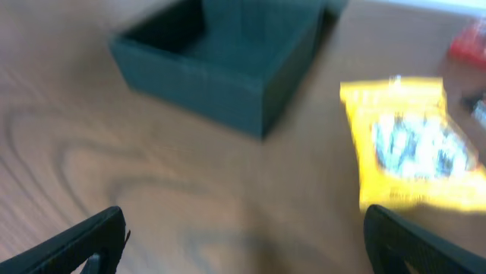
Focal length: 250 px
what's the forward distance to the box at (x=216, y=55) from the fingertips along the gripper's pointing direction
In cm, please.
32.7 centimeters
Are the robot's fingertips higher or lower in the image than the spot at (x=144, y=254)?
higher
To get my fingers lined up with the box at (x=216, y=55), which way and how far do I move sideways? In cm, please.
left by 4.0 centimeters
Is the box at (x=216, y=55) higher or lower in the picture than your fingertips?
higher
